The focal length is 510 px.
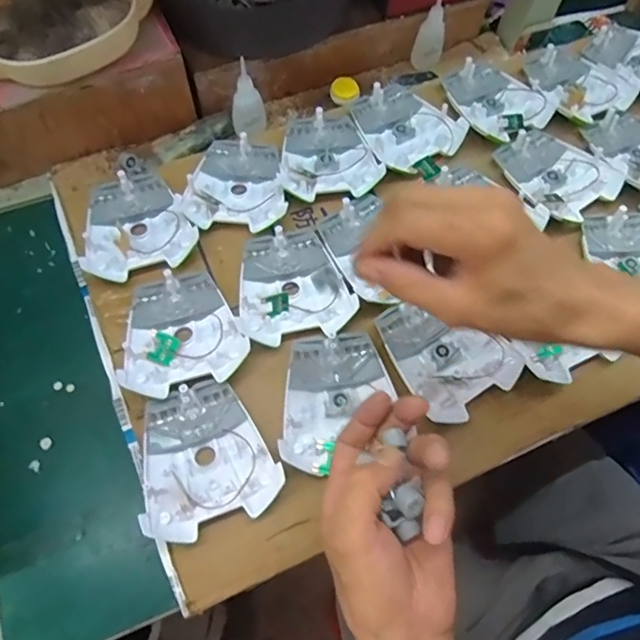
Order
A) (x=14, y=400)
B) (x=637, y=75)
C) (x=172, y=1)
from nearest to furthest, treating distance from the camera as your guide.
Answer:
(x=14, y=400) → (x=172, y=1) → (x=637, y=75)

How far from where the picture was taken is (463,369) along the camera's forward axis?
43.2 centimetres

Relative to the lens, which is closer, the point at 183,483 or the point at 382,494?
the point at 382,494

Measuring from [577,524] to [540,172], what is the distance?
0.353 meters

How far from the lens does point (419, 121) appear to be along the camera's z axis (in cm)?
54.7

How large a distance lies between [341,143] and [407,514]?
376mm

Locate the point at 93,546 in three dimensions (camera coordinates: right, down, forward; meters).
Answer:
(-0.169, 0.169, 0.383)

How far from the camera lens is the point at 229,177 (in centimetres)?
51.0

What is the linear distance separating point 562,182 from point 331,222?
0.788 feet

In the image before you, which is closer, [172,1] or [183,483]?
[183,483]

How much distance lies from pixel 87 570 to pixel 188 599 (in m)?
0.078

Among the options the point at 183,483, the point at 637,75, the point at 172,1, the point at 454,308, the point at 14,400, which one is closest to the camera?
the point at 454,308

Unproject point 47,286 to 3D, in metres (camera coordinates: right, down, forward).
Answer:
(-0.250, -0.031, 0.472)

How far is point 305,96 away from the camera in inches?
22.79

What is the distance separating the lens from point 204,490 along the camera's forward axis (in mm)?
386

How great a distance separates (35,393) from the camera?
43.0cm

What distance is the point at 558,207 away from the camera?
0.491m

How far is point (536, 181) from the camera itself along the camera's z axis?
0.517m

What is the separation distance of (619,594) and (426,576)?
0.776 ft

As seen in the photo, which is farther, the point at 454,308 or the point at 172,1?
the point at 172,1

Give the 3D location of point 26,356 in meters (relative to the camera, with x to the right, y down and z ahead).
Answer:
(-0.254, 0.031, 0.444)

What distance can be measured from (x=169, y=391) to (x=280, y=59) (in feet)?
1.183

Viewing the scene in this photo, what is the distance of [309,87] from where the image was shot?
1.892 feet
